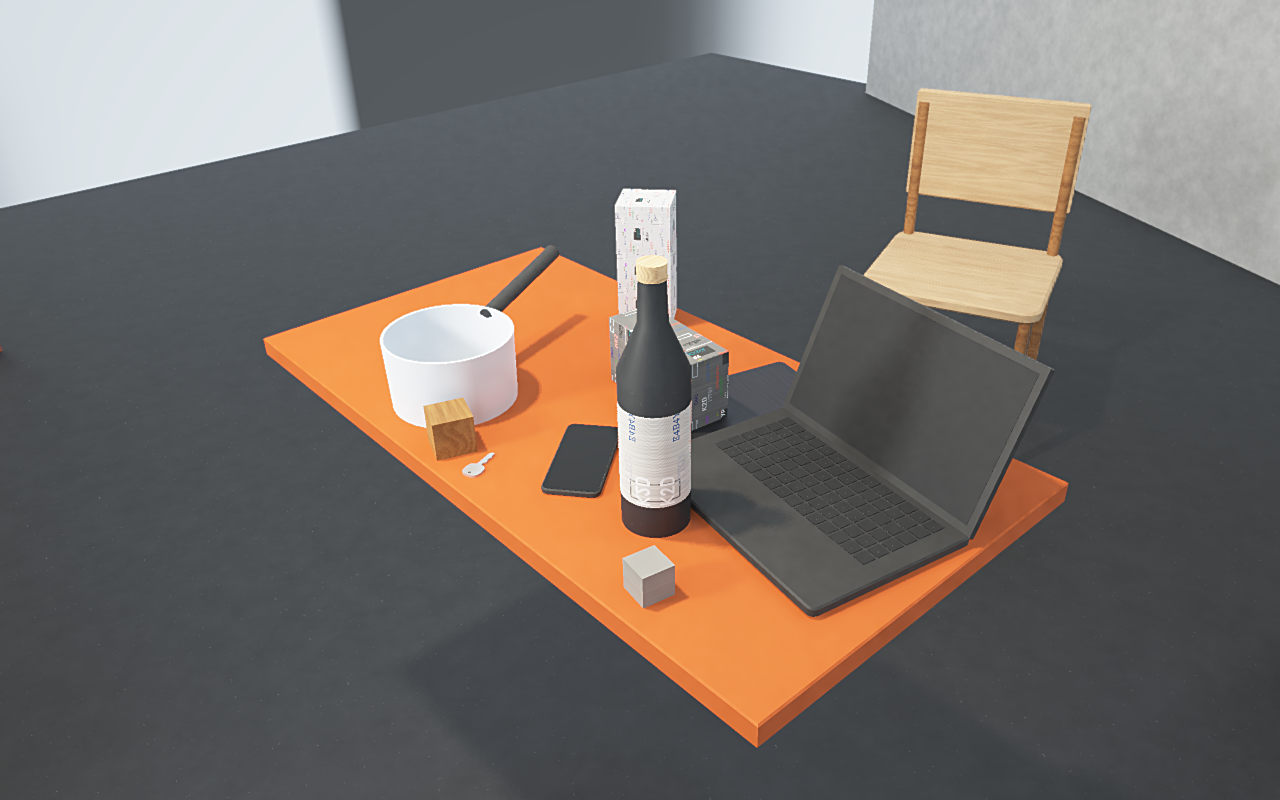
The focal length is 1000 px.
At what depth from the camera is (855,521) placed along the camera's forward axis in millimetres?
1057

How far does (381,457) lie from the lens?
2.694 meters

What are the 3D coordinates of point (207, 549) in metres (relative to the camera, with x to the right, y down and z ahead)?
(-1.027, 0.355, 2.369)

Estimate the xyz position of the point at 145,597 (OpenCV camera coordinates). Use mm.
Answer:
(-1104, 441, 2226)

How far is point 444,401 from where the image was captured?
1222 mm

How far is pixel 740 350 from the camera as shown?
142.8 cm

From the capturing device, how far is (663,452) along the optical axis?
1.008m

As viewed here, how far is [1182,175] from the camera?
3.848 metres

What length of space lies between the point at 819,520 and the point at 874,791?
0.911 meters

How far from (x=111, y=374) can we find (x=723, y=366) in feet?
8.525

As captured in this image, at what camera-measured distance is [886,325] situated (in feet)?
3.746

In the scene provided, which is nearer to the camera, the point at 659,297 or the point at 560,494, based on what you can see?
the point at 659,297

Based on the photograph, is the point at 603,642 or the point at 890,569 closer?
the point at 890,569

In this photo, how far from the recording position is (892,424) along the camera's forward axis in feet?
3.684

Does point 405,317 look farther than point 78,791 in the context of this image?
No

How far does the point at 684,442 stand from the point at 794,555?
0.160 m

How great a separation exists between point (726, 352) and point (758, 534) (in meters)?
0.267
